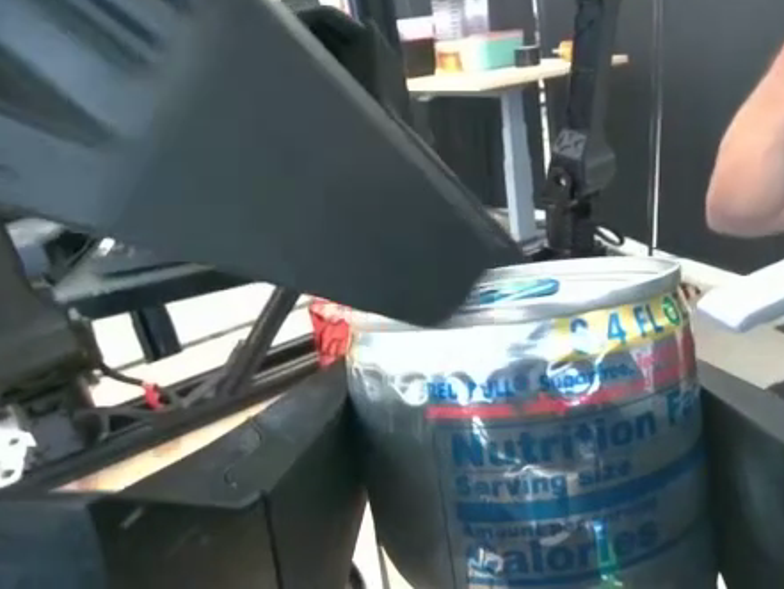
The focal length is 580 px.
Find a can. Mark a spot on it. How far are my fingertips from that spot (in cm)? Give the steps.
Where the fingertips would meet: at (524, 375), depth ≈ 11.0 cm
Can: at (527, 404), depth ≈ 6.8 cm
Ahead = object depth - fingertip depth = 6.8 - 11.0 = -4.2 cm
Right of the fingertips ≈ -0.3 cm
Down from the fingertips ≈ -0.4 cm
Straight-line distance = sqrt(ahead^2 + right^2 + down^2) = sqrt((-4.2)^2 + (-0.3)^2 + (-0.4)^2) = 4.2 cm
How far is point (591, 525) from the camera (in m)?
0.070
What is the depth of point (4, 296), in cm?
43.9
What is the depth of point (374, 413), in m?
0.077
